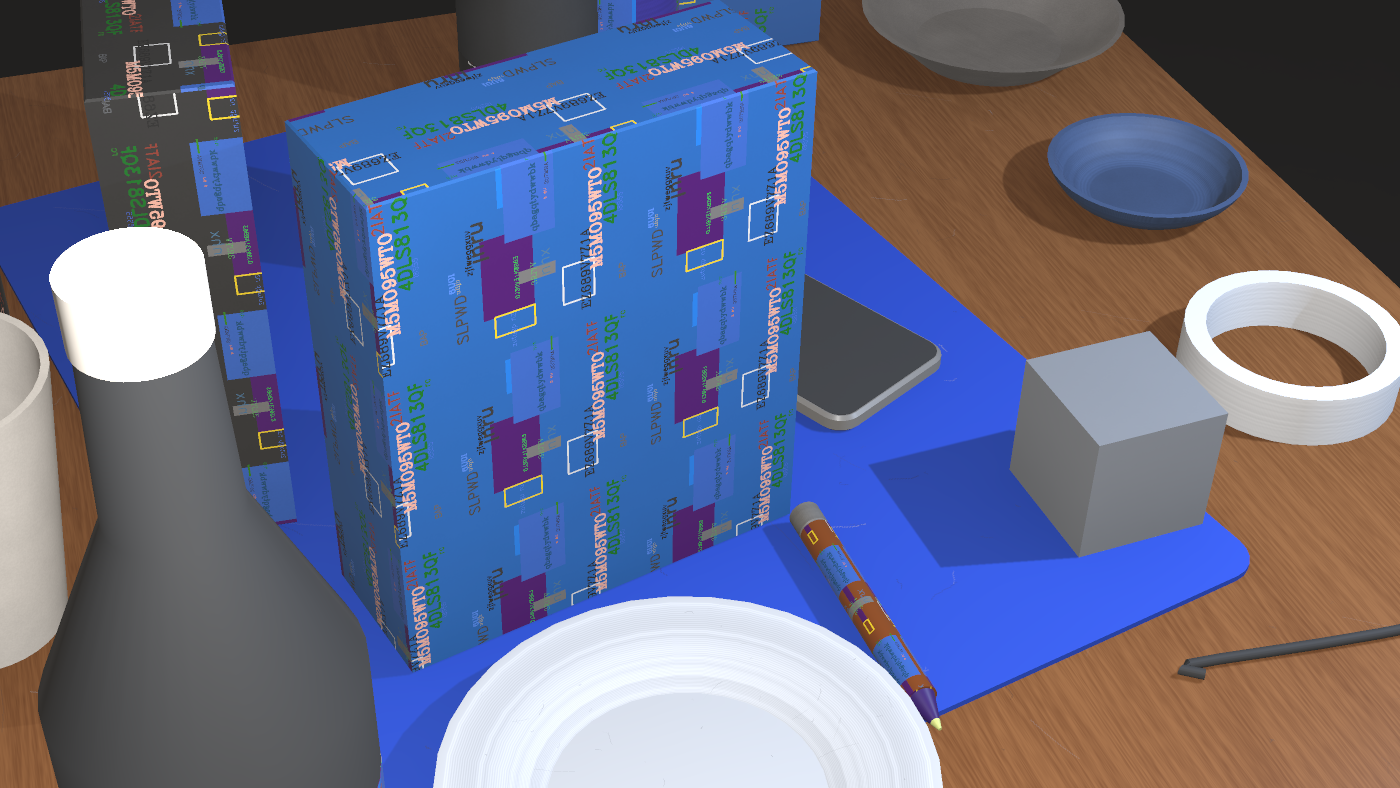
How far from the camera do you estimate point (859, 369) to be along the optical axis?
85.3 centimetres

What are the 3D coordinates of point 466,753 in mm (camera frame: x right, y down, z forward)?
(-79, 121, 671)

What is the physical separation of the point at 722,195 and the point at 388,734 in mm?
221

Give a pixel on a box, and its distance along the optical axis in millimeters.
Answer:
[556,318], 663 millimeters

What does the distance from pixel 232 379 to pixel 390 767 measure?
15.6cm

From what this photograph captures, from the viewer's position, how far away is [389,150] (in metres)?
0.622

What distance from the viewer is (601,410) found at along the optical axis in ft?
2.293

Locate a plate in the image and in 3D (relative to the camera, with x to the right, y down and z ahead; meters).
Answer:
(998, 35), at (0.166, -0.199, 1.107)

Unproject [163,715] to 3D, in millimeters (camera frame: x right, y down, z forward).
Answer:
(-116, 70, 432)

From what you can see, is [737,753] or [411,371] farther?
[737,753]

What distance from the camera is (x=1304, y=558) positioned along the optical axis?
2.560 feet

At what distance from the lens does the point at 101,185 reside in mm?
671

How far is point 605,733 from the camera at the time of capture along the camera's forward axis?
27.28 inches

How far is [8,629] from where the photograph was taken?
0.710m

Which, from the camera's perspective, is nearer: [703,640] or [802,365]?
[703,640]

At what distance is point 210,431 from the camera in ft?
1.354

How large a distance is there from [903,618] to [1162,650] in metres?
0.096

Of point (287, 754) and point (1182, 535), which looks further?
point (1182, 535)

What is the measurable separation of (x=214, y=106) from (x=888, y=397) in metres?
0.316
